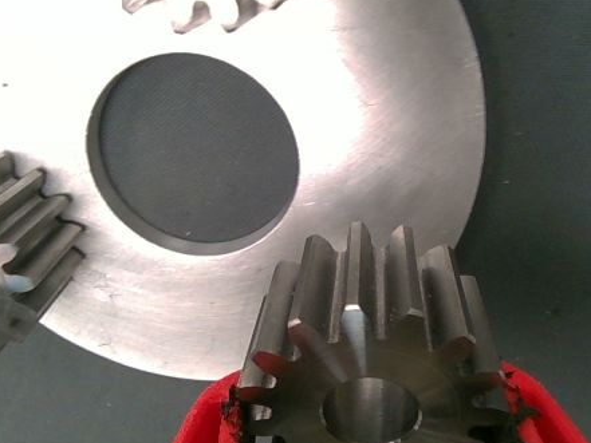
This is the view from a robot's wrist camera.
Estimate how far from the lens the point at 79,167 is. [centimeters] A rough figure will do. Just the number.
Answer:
12
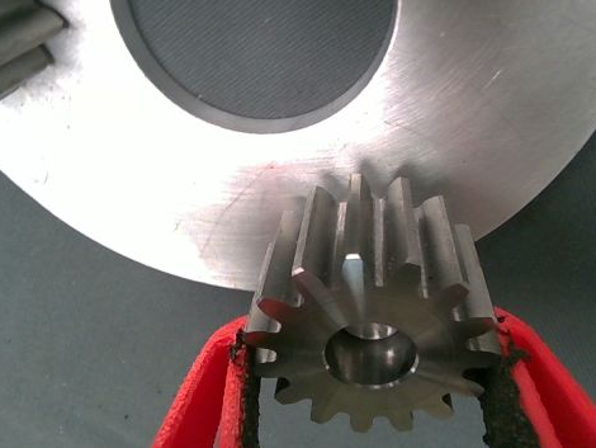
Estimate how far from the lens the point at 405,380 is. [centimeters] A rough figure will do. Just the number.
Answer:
8
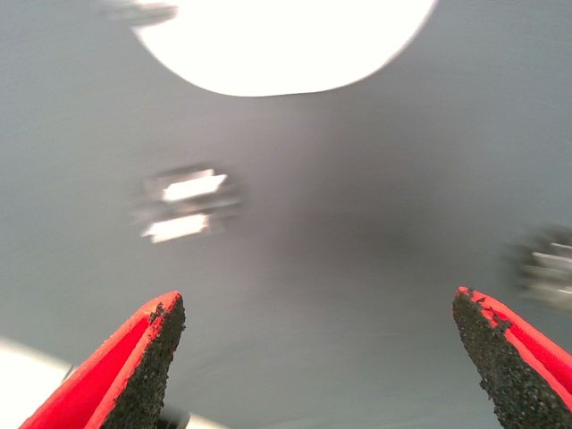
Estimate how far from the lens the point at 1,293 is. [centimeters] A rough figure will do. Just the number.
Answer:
26
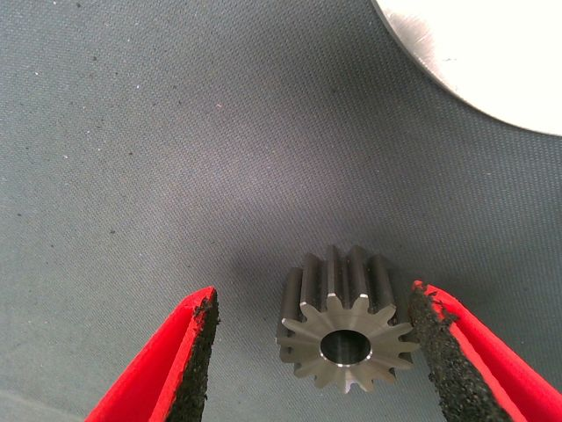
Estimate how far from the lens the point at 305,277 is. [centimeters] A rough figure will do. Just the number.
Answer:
10
